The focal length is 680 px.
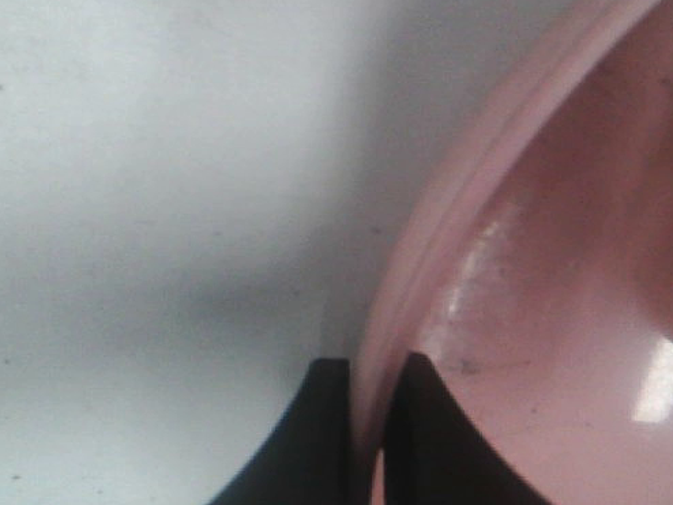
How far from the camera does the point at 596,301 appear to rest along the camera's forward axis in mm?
116

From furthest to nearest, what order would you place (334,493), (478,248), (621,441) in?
(621,441) → (478,248) → (334,493)

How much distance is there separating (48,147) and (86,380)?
1.58 inches

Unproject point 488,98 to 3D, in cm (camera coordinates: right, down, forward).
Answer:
(2.5, -2.5, 10.9)

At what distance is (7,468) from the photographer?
0.402ft

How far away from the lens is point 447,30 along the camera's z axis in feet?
0.340

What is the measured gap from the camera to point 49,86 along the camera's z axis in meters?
0.099

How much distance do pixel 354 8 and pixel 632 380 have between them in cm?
8.2

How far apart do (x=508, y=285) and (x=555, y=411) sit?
0.093ft

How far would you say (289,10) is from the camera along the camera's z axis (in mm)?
99

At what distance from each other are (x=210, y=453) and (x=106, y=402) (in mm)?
21

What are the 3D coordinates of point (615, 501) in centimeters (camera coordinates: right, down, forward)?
(5.4, 4.9, 13.3)

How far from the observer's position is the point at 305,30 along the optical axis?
0.101 m

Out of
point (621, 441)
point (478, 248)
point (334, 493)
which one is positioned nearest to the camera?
point (334, 493)

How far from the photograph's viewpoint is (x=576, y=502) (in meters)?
0.132

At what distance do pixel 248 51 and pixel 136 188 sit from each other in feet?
0.089

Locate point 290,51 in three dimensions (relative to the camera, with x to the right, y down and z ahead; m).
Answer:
(-0.007, -0.030, 0.101)

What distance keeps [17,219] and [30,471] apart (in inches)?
1.85

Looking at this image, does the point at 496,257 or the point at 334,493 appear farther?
the point at 496,257

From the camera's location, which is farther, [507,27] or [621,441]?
[621,441]

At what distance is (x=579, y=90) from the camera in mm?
101

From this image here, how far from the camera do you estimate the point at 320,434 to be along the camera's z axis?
0.090 metres

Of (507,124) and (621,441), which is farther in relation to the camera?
(621,441)
